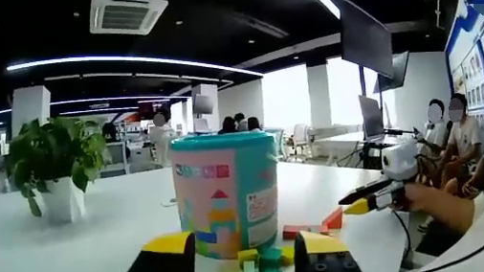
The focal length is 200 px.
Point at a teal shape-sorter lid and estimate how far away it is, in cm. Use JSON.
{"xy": [240, 139], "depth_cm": 29.2}
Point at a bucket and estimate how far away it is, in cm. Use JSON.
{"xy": [223, 171], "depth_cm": 29.1}
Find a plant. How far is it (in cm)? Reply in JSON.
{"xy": [72, 146], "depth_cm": 38.1}
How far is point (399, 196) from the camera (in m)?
0.304
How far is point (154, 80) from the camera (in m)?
5.889
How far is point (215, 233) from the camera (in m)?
0.303
